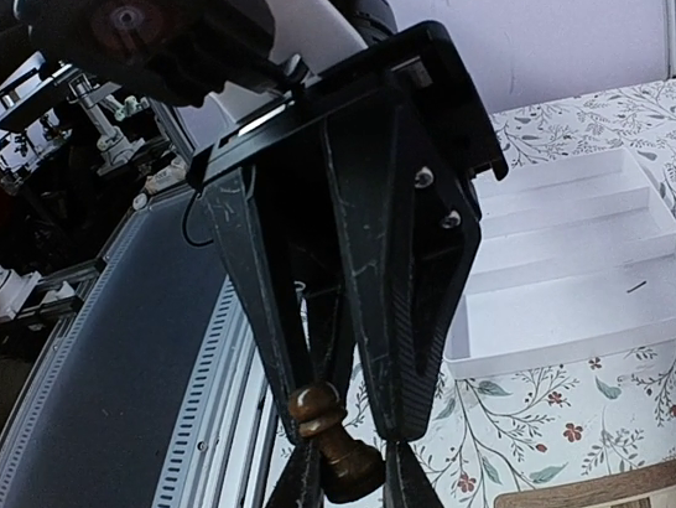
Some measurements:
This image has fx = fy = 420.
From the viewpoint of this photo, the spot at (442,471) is 31cm away.
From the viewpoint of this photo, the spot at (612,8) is 56cm away.
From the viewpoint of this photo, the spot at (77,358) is 62cm away.
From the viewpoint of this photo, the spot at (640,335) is 29cm away.
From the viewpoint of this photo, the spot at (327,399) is 9cm away.
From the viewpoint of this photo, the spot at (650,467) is 22cm away.
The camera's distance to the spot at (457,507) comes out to 28cm.
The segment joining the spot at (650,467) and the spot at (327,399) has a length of 28cm.
